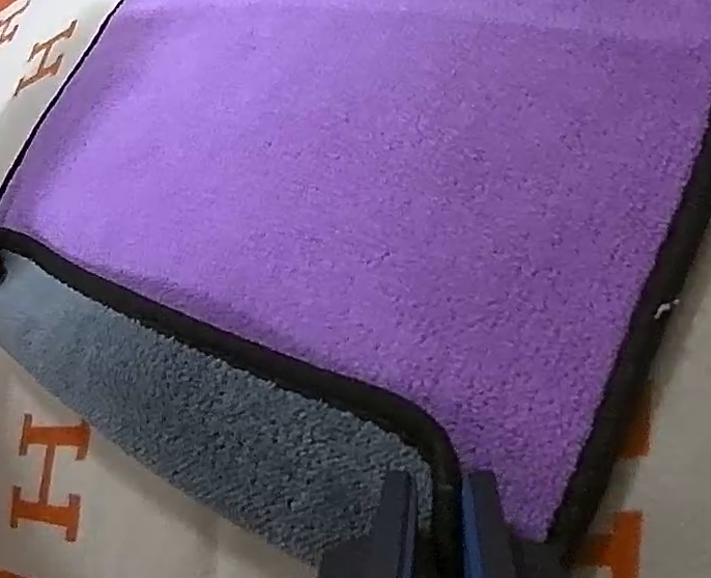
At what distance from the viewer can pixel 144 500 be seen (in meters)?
0.18

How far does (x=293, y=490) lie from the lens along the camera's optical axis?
14.5 centimetres

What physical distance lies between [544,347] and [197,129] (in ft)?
0.48

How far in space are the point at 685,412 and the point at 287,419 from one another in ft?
0.30

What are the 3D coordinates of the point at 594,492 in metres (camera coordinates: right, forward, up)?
(0.049, 0.120, -0.042)

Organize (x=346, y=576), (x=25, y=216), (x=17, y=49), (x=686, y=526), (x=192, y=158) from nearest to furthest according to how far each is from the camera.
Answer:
(x=346, y=576) < (x=686, y=526) < (x=192, y=158) < (x=25, y=216) < (x=17, y=49)

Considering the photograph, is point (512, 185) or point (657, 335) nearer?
point (657, 335)

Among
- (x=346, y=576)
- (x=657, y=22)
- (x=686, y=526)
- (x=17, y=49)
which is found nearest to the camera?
(x=346, y=576)

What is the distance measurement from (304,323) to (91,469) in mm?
96

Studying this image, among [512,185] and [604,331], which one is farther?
[512,185]

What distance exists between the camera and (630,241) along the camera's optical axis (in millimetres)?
134

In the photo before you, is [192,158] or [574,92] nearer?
[574,92]

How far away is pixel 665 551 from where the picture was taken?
112 millimetres

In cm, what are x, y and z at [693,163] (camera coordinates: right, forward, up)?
(7.9, 13.2, 3.1)

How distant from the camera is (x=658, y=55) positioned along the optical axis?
0.15 metres

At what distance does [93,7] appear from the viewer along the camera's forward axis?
322 millimetres

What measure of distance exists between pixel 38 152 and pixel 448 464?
0.821ft

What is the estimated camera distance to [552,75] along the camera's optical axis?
15.9 centimetres

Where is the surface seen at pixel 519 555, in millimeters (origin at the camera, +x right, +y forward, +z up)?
(25, 91, -42)

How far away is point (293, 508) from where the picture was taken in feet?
0.47

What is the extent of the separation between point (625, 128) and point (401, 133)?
6.2 cm

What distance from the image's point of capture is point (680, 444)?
118 millimetres

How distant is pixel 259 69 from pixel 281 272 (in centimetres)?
8.3
